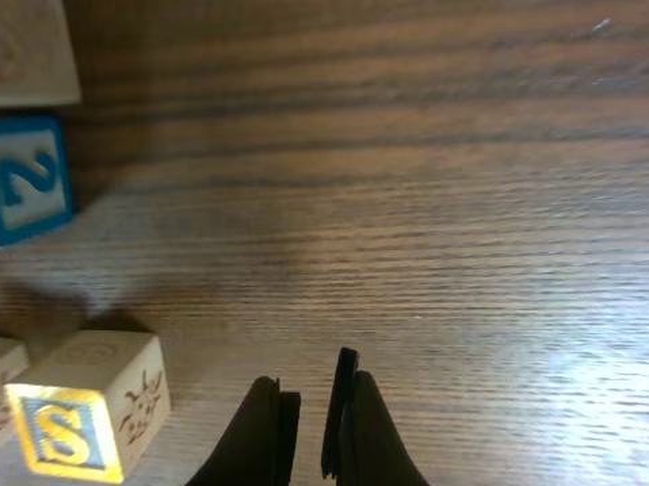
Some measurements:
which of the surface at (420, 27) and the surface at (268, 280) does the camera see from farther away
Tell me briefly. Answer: the surface at (268, 280)
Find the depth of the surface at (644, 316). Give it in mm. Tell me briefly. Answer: Roughly 114 mm.
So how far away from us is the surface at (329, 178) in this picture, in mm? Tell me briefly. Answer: Looks like 113 mm.
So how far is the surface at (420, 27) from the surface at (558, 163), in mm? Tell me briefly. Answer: Roughly 44 mm.
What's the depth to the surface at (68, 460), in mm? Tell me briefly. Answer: The camera is 115 mm from the surface at (68, 460).
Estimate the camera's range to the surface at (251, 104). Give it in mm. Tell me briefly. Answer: Roughly 110 mm.
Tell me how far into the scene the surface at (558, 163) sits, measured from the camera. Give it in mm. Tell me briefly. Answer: Maybe 106 mm.
